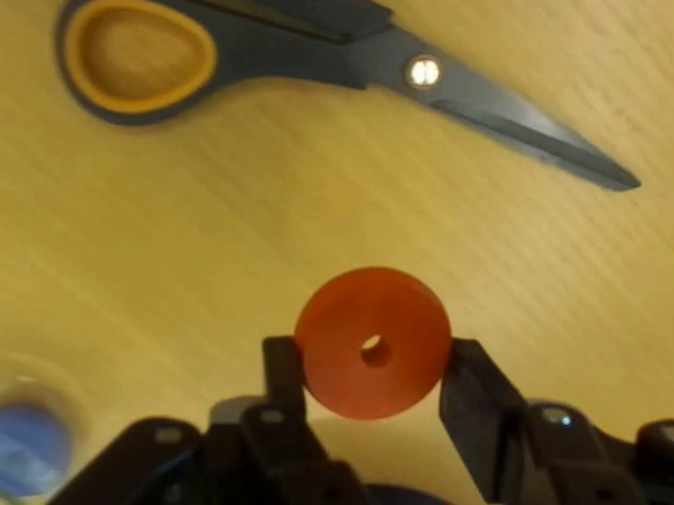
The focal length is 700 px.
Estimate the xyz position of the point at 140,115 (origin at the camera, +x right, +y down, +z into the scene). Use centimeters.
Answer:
(-5.9, -4.2, 20.8)

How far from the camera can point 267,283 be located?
24.3 centimetres

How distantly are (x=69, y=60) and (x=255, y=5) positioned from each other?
0.056 meters

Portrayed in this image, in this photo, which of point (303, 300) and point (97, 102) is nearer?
point (97, 102)

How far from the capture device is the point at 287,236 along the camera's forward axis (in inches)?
9.31

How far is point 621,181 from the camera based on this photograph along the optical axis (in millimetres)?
239

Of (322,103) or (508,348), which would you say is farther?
(508,348)

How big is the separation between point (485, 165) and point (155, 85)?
0.108m

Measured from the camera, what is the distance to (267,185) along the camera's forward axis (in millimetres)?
229

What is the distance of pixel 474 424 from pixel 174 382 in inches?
5.38

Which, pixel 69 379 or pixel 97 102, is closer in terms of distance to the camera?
pixel 97 102

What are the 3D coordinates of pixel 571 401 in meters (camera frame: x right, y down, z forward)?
(0.088, 0.057, 0.276)

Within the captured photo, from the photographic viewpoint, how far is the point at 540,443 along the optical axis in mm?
121

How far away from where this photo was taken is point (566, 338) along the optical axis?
10.43 inches

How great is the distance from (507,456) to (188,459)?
0.063 m

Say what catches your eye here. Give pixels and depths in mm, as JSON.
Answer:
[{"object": "round blue block", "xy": [17, 448], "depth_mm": 237}, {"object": "round orange block", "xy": [372, 316], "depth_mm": 161}]

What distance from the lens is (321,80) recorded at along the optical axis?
212 millimetres

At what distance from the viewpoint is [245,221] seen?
0.232 meters
